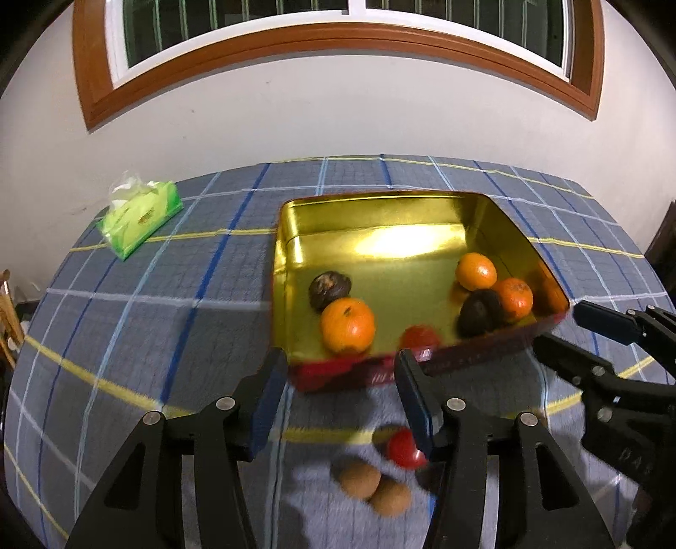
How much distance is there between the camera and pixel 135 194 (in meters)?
0.275

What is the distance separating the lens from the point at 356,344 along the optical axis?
174mm

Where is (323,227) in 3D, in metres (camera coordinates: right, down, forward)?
(-0.018, -0.063, 0.278)

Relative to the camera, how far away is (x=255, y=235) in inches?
11.61

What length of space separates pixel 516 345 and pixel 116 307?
1.349 ft

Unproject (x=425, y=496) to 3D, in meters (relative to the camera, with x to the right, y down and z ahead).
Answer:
(0.055, 0.135, 0.120)

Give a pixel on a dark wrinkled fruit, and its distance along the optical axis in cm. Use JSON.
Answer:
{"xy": [329, 289], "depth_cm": 20.8}

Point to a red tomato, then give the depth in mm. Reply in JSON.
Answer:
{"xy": [419, 338], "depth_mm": 172}

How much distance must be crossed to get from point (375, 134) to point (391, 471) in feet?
2.005

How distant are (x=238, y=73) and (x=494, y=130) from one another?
2.065 feet

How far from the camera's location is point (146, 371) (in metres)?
0.178

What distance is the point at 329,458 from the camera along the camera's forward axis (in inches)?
5.59

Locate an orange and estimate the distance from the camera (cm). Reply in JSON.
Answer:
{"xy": [347, 325], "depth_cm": 17.3}

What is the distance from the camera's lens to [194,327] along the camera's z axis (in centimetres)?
21.0

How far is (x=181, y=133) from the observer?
468 mm

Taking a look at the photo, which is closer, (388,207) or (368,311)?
(368,311)

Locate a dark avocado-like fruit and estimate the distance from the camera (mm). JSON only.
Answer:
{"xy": [479, 312], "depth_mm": 185}

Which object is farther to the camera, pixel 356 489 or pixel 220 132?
pixel 220 132

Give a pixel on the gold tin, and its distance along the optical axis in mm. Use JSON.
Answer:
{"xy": [380, 215], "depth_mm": 276}

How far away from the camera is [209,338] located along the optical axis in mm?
203

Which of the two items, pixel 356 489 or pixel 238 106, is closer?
pixel 356 489

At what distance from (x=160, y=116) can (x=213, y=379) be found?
0.640 metres

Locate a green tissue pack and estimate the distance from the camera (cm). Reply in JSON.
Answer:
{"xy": [139, 217], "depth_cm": 28.0}
